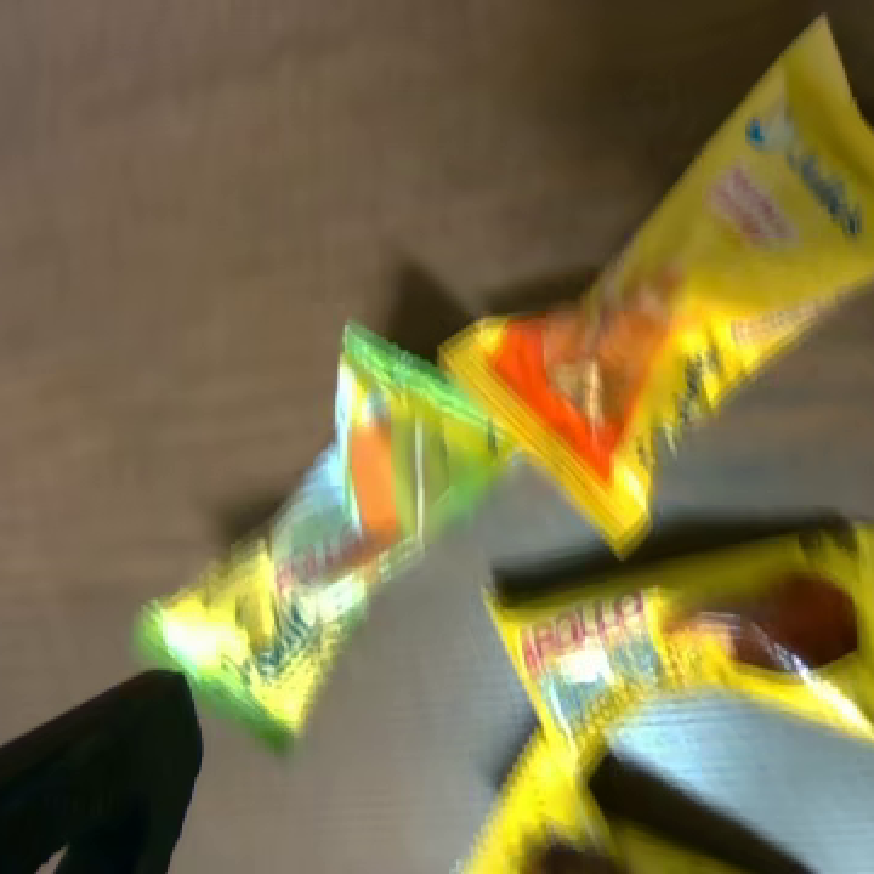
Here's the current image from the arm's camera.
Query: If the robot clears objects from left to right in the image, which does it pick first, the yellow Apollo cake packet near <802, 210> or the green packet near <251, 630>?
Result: the green packet
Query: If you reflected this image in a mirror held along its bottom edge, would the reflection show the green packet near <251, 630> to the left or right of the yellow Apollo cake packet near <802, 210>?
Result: left
